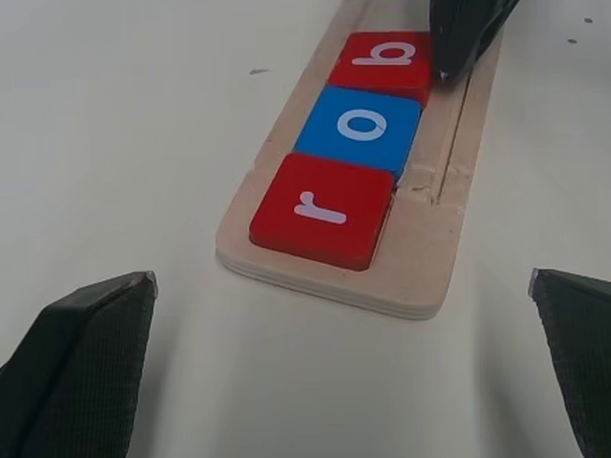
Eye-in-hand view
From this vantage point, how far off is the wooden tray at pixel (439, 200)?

13.8 centimeters.

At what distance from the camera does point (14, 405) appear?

6.2 centimeters.

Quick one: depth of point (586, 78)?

17.6 centimeters.

